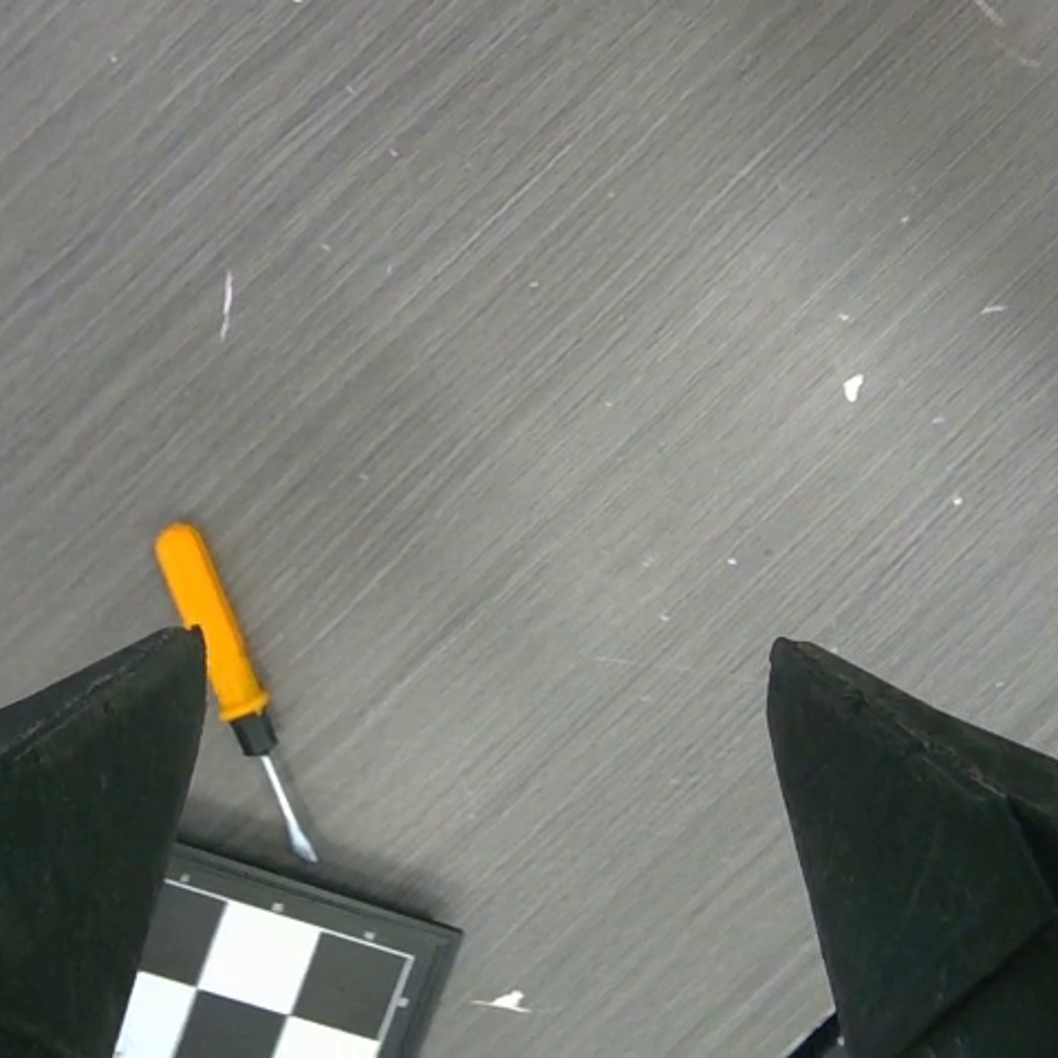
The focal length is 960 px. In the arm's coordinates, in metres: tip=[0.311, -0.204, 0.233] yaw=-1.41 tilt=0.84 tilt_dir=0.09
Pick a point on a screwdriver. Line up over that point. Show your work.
Screwdriver: at (186, 560)
Where the gripper would land: (445, 563)
Offset right in the image ≈ -0.094 m
Offset up in the image ≈ 0.001 m
Image right, in the arm's axes = (cos(yaw), sin(yaw)) = (cos(-1.41), sin(-1.41)) = (0.160, -0.987)
Image up, in the arm's axes = (-sin(yaw), cos(yaw)) = (0.987, 0.160)
Move = offset right × image right + offset up × image up = -0.094 × (0.160, -0.987) + 0.001 × (0.987, 0.160) = (-0.014, 0.093) m
New position = tip + move = (0.311, -0.204) + (-0.014, 0.093) = (0.297, -0.111) m
Distance to move = √((-0.014)² + 0.093²) = 0.094 m
Lined up before moving (within 0.02 m)? 0.094 ≥ 0.02, so no
